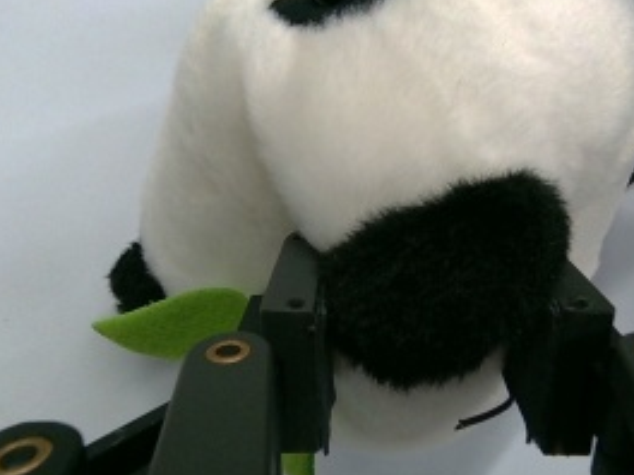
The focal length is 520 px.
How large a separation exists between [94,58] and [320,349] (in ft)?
0.691

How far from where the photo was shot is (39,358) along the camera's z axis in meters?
0.156

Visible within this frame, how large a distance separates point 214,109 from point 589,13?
7.6 cm

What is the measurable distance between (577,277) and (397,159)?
0.121 ft

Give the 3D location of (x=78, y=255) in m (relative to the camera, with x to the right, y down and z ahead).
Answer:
(-0.078, 0.006, 0.178)

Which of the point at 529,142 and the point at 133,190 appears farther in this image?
the point at 133,190

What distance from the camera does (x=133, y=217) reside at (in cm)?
19.2

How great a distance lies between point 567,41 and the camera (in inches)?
3.85

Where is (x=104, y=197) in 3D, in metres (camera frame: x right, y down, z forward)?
(-0.076, -0.014, 0.194)

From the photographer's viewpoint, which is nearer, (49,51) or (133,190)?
(133,190)

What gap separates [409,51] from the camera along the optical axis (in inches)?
4.04

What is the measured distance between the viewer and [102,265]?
0.178 meters

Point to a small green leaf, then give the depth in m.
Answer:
(174, 320), 0.133 m

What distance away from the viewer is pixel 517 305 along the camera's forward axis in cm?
8.0

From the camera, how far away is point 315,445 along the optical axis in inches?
3.22

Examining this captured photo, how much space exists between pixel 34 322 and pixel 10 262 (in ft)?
0.078

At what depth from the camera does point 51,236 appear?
0.594ft
